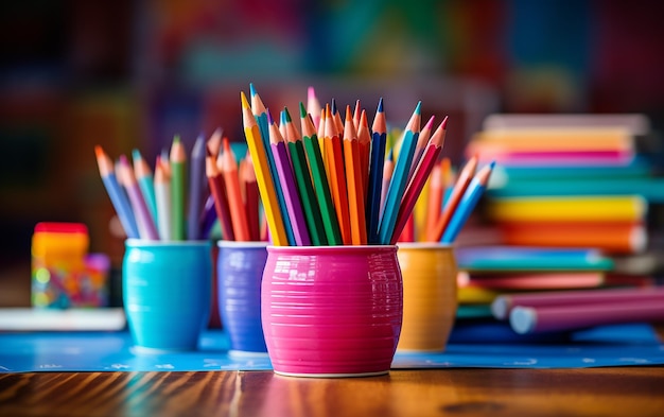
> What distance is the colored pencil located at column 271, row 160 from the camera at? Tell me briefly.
875 millimetres, roughly.
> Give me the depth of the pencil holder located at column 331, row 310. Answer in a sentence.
I'd say 846 millimetres.
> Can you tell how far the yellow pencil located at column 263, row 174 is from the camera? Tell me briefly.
Roughly 872 millimetres.
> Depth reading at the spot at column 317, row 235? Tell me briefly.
Around 859 millimetres.
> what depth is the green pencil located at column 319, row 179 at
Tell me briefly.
Roughly 859 millimetres from the viewpoint.
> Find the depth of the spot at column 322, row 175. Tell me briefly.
Maybe 860 millimetres.
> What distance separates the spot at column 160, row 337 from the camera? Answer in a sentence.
I'd estimate 999 millimetres.
